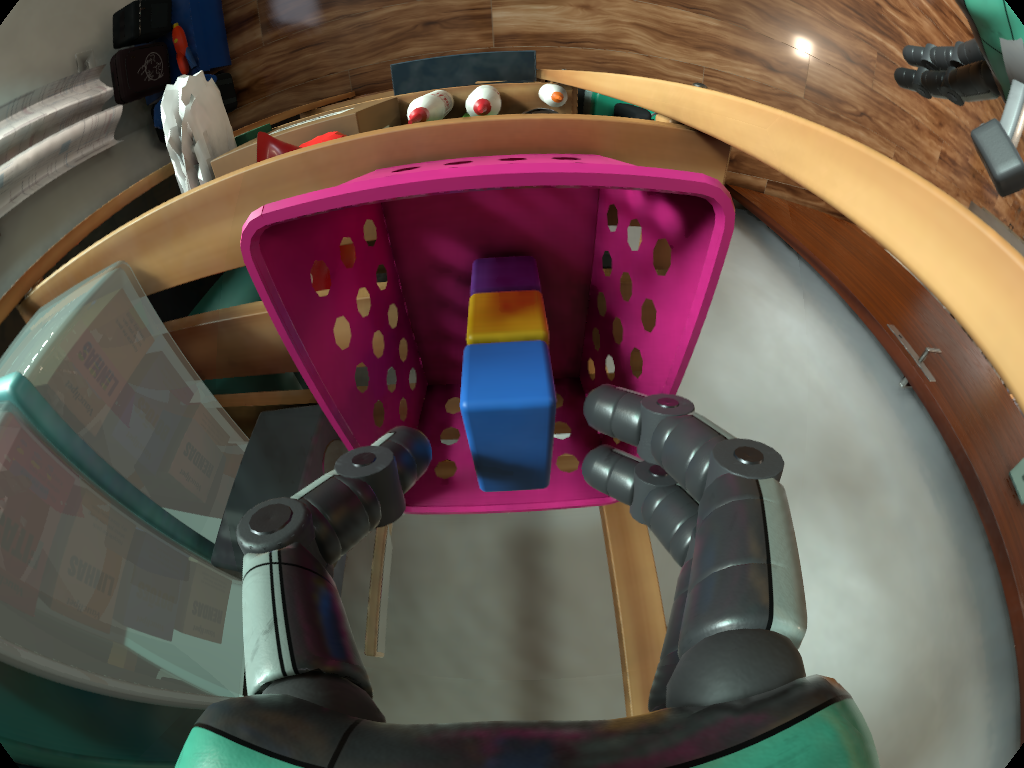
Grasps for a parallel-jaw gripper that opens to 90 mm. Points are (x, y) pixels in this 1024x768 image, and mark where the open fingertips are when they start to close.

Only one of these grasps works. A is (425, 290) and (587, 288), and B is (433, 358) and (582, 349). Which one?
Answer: B

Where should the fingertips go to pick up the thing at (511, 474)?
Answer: [[446, 392], [573, 388]]

